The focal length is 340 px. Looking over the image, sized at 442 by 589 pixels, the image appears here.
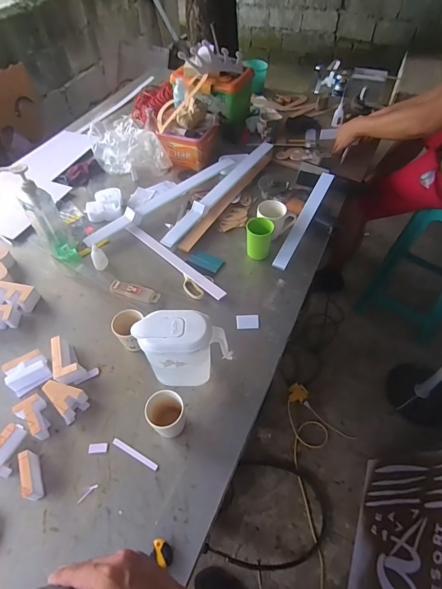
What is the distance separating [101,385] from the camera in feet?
2.59

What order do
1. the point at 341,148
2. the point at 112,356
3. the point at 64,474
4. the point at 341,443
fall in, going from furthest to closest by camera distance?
the point at 341,443, the point at 341,148, the point at 112,356, the point at 64,474

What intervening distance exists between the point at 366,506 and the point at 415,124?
1314 mm

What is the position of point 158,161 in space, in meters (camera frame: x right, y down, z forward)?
(-0.228, -0.488, 1.263)

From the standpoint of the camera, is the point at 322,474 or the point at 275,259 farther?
the point at 322,474

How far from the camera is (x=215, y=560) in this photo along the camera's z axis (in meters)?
1.18

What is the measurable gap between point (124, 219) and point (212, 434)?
0.71 meters

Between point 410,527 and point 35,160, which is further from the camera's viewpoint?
point 35,160

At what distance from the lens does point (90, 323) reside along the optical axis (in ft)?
2.92

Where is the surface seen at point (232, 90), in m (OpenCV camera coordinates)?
(0.047, -0.796, 1.344)

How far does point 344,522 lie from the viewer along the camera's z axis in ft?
4.09

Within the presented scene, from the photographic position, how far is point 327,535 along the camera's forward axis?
123.2cm

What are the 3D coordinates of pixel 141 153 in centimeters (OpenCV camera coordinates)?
(-29.2, -51.9, 126.8)

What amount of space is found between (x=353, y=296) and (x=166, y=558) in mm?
2006

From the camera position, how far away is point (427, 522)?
0.98m

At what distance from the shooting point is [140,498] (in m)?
0.65

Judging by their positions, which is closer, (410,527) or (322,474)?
(410,527)

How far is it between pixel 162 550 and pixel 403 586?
799 mm

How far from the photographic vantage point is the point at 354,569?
114.2 centimetres

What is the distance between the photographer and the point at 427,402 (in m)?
1.47

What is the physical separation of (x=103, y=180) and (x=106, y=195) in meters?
0.19

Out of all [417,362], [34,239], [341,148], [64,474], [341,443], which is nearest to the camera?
[64,474]

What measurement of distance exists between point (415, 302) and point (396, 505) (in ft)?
3.42
